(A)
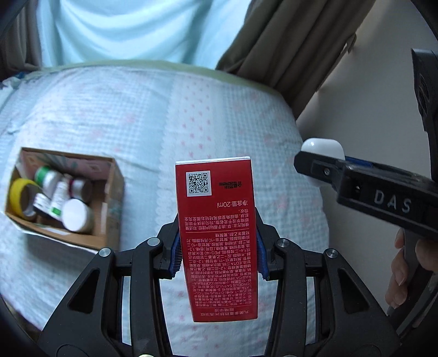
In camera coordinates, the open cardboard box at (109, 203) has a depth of 9.3 in.
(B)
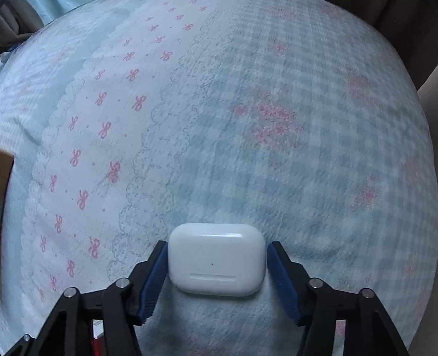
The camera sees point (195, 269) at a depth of 3.7 in.
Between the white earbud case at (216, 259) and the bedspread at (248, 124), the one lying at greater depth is the bedspread.
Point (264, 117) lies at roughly 5.2 in from the camera.
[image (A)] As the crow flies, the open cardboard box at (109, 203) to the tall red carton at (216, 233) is 9.5 in.
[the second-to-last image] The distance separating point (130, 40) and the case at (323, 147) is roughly 38.6 in.
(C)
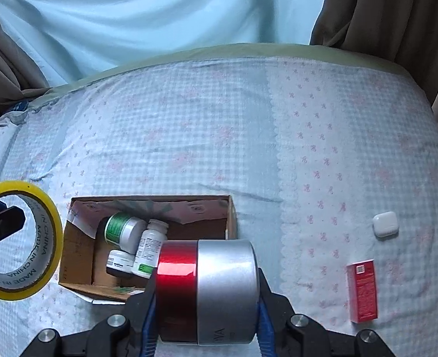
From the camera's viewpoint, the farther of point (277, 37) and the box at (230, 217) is point (277, 37).
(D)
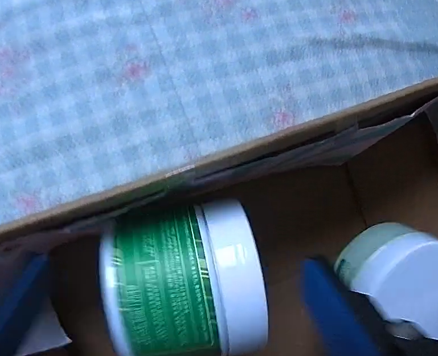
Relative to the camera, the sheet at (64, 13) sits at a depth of 7.9 in.
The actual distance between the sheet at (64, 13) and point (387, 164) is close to 9.6 in.
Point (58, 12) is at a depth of 7.9 in.
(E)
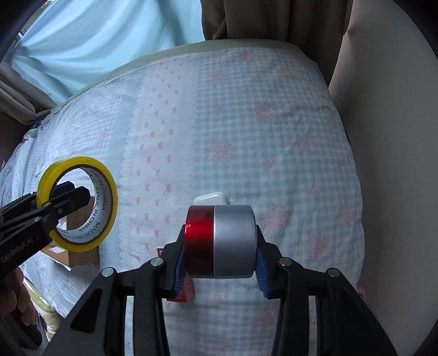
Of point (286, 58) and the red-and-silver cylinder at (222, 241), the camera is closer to the red-and-silver cylinder at (222, 241).
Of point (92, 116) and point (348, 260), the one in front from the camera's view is point (348, 260).
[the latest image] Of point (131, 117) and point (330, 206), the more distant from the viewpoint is point (131, 117).
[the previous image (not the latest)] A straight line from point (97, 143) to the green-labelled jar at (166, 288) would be 4.2 in long.
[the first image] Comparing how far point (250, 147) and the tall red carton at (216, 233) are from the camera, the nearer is the tall red carton at (216, 233).
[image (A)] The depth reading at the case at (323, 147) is 5.0 in.
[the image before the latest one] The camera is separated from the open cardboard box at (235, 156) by 4.6 in.
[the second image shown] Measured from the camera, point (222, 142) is 5.0 in away.
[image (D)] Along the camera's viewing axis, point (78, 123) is 7.8 in out.
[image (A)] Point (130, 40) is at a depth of 23.6 in.
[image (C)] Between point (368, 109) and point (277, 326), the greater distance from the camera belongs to point (368, 109).
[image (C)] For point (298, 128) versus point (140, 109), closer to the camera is point (298, 128).
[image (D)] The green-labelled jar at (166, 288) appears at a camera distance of 5.3 in.
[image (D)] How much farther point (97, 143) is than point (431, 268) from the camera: 2.9 in.
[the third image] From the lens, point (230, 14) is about 29.1 in away.
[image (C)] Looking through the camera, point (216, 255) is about 3.4 in away.
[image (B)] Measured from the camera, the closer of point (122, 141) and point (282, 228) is point (282, 228).
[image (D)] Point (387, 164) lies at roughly 8.9 in from the camera.
